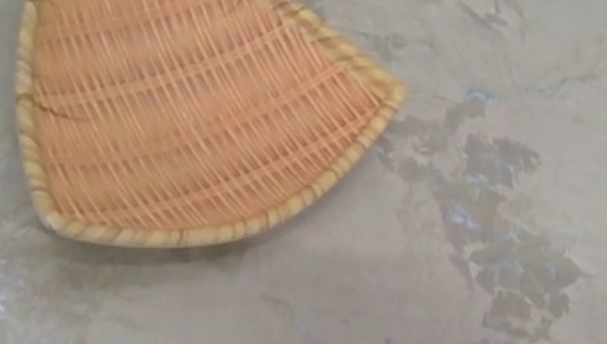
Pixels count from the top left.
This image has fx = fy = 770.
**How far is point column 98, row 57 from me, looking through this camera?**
44.1 centimetres

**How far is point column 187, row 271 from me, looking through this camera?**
42.0 centimetres

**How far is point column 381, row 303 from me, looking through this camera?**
45.3 centimetres

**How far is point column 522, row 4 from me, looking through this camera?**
62.7 centimetres

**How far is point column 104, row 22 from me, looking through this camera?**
45.0 centimetres

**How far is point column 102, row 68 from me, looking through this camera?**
44.0 centimetres

